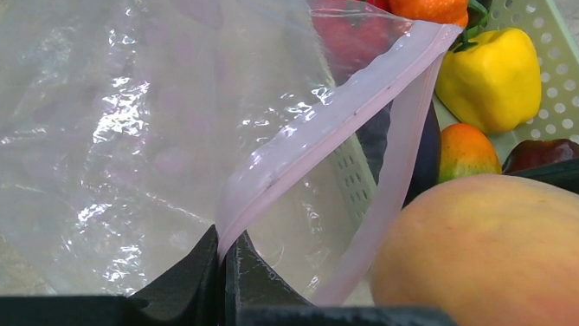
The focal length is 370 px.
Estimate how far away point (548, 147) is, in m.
0.297
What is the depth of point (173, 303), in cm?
7.2
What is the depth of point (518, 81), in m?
0.310
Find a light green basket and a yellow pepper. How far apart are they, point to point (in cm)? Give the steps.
Light green basket: at (572, 117), depth ≈ 31.1 cm
Yellow pepper: at (488, 81), depth ≈ 30.7 cm
Difference in the image plane ≈ 8.0 cm
Depth difference = 31.1 - 30.7 = 0.4 cm
Straight-line distance = sqrt(difference in the image plane^2 + depth difference^2) = sqrt(8.0^2 + 0.4^2) = 8.0 cm
